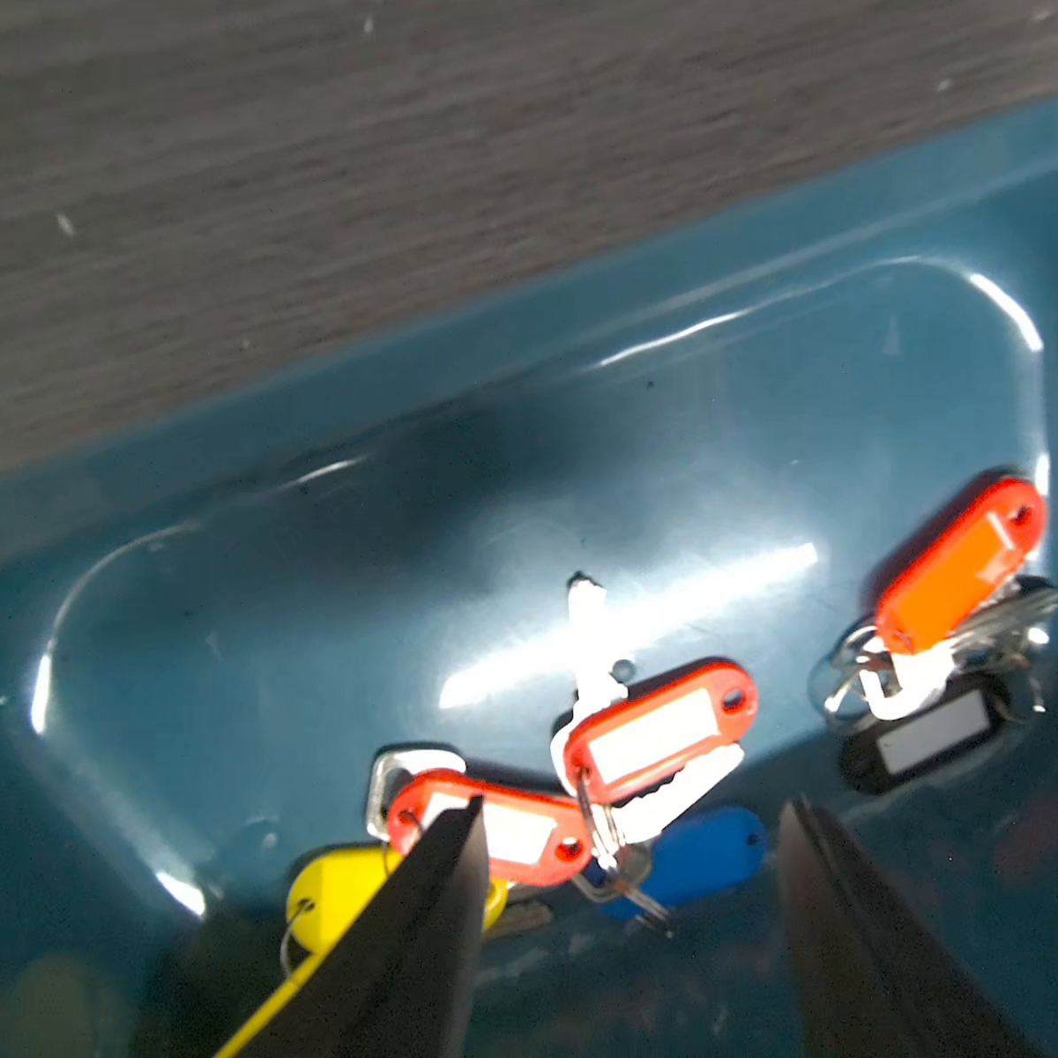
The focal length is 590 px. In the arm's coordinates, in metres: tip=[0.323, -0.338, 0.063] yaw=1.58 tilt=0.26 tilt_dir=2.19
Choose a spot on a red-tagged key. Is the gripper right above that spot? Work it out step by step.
Red-tagged key: pixel (645, 736)
Where the gripper would land: (577, 699)
Offset right in the picture ≈ 0.015 m
Offset up in the picture ≈ -0.009 m
Picture right, in the arm's axes = (cos(yaw), sin(yaw)) = (cos(1.58), sin(1.58)) = (-0.009, 1.000)
Picture up, in the arm's axes = (-sin(yaw), cos(yaw)) = (-1.000, -0.009)
Move = offset right × picture right + offset up × picture up = 0.015 × (-0.009, 1.000) + (-0.009) × (-1.000, -0.009) = (0.009, 0.015) m
Target = tip + move = (0.323, -0.338) + (0.009, 0.015) = (0.332, -0.323) m
Distance to move = √(0.009² + 0.015²) = 0.017 m
Lined up (within 0.02 m)? 0.017 < 0.02, so yes
